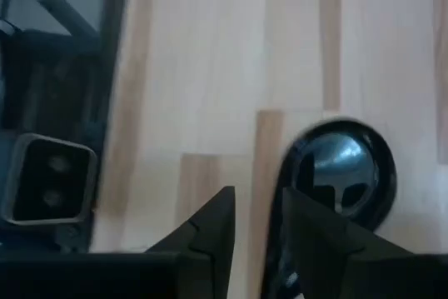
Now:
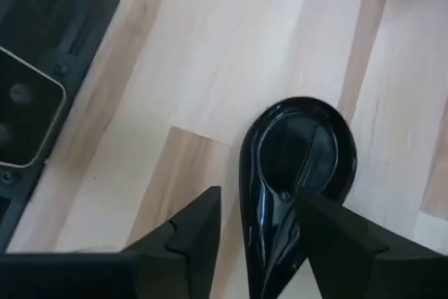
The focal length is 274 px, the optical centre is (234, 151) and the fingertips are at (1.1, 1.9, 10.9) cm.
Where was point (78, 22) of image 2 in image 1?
[91, 94]
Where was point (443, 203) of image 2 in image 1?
out of view
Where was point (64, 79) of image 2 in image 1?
[92, 142]
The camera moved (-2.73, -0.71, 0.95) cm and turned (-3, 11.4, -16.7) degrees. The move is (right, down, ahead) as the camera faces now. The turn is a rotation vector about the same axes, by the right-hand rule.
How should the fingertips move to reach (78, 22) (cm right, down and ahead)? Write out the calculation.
In image 1: (91, 94)
Lens distortion: small
Without the rotation = (91, 94) rotated by (3, -11.4, 16.7) degrees = (40, 17)
Shift in x = 40 - 78 = -38 px
Pixels from centre = 40 - 234 = -194 px
Depth = (focal length * move right - pixels from centre * move ahead) / shift = (274 * (-2.73) - (-194) * 0.95) / (-38) = (-748.02 - (-184.3)) / (-38) = -563.72 / (-38) = 14.8 cm
Right of the camera ≈ -8.6 cm
Down from the camera ≈ -7.1 cm
Offset = (right, down, depth) - fingertips = (-8.6, -7.1, 14.8) - (1.1, 1.9, 10.9) = (-9.7, -9.0, 3.9) cm
Between the fingers? no
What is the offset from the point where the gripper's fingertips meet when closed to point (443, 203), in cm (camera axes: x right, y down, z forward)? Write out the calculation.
In image 1: out of view, so can't triangulate
Depth ≈ 13.3 cm
Right of the camera ≈ 10.3 cm
Down from the camera ≈ 2.6 cm
Offset = (right, down, depth) - fingertips = (10.3, 2.6, 13.3) - (1.1, 1.9, 10.9) = (9.2, 0.7, 2.4) cm
Between the fingers? no
